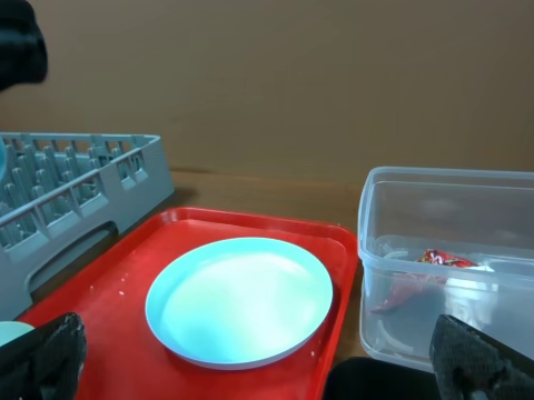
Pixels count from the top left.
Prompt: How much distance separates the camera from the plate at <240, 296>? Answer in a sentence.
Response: The depth is 375 mm.

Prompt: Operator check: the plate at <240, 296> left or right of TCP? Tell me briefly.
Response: Left!

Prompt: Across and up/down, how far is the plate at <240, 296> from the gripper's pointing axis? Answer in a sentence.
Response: Move the gripper 20 mm to the left and 177 mm down.

